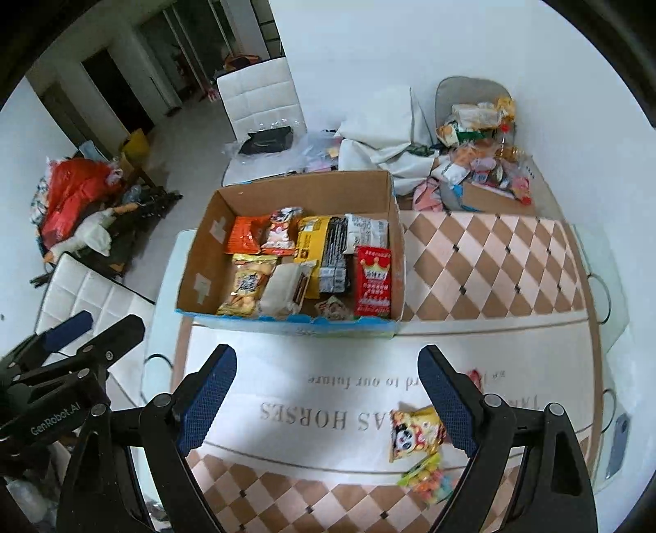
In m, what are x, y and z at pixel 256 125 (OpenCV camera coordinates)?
(-0.404, -0.850, 1.190)

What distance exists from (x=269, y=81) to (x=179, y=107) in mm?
4078

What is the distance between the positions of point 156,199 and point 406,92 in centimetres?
193.4

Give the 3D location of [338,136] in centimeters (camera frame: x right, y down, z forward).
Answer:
(4.9, -65.8, 105.4)

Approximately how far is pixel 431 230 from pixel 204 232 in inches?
18.38

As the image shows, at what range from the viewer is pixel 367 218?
0.486m

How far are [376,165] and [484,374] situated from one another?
0.943 metres

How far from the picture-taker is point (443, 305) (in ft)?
1.401

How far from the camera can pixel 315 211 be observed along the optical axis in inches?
21.14

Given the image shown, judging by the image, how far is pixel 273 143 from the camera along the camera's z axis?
1.171 metres

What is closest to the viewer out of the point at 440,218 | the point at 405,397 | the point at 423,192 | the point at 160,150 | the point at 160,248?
the point at 405,397

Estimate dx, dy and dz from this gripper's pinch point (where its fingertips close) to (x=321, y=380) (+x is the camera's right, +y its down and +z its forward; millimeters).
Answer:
(-13, 140, 281)

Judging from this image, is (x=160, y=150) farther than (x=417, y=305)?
Yes

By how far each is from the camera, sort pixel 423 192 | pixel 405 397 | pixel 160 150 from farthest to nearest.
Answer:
pixel 160 150 → pixel 423 192 → pixel 405 397

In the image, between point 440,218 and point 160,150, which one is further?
point 160,150

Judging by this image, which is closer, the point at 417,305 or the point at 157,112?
the point at 417,305

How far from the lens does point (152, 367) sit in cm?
47.2

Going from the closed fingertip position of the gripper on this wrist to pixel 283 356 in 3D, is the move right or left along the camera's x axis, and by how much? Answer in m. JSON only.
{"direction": "left", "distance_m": 0.082}

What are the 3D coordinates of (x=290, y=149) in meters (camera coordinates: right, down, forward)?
(-0.193, -0.663, 1.179)

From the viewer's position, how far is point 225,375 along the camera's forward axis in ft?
0.330

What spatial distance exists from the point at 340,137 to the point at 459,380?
121.0 cm

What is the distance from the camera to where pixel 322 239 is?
471mm

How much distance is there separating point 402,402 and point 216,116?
344.0 cm

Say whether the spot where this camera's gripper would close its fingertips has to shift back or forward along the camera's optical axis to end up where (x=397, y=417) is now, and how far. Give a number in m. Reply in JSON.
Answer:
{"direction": "forward", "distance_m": 0.202}

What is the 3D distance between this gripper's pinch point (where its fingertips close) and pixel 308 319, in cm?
20.6

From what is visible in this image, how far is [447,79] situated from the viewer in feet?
2.353

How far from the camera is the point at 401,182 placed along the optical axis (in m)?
1.048
